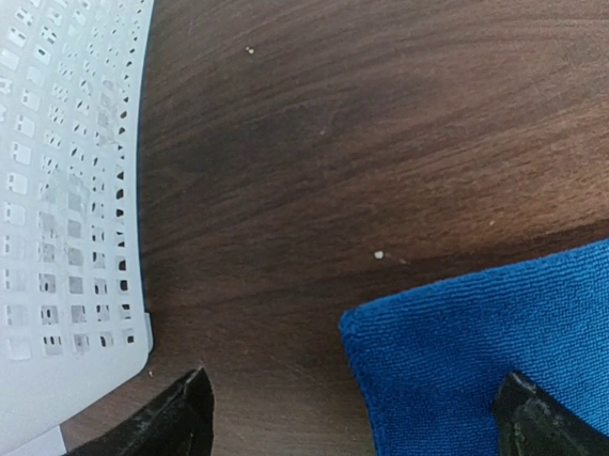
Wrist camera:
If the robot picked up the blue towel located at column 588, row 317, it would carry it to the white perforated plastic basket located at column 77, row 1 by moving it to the left in the frame.
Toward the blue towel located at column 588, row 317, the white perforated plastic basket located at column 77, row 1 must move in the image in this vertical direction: down.
